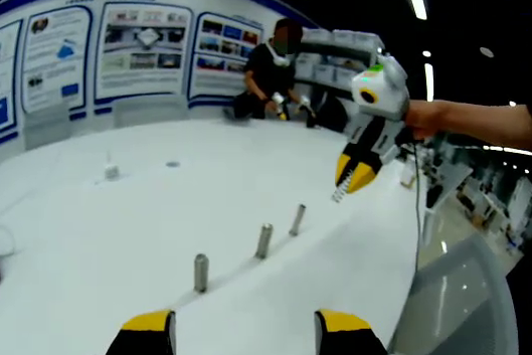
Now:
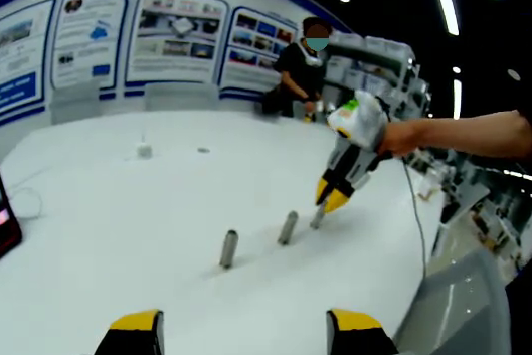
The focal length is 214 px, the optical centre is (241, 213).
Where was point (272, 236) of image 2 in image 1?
[247, 252]
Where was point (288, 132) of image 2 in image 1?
[261, 134]
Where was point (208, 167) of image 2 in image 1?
[178, 182]
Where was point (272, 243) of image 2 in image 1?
[248, 259]
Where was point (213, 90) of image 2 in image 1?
[182, 99]
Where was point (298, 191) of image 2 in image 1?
[272, 200]
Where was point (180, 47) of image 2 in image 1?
[147, 59]
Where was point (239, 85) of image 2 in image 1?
[209, 92]
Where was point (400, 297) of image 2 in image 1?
[393, 296]
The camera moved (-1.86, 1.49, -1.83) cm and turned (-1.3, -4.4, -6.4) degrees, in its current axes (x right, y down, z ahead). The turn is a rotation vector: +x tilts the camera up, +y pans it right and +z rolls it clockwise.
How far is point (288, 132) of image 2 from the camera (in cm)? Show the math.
Same point in image 1: (261, 134)
Lens distortion: too large to triangulate
Depth by eye ~ 98.4 cm
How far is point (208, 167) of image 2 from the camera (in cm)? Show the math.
Same point in image 1: (178, 182)
Lens distortion: small
Without the rotation = (178, 182) rotated by (1.3, 4.4, 6.4) degrees = (199, 172)
Disparity in x = 199 - 208 = -9 px, too small to triangulate
Depth by eye ~ 49.1 cm
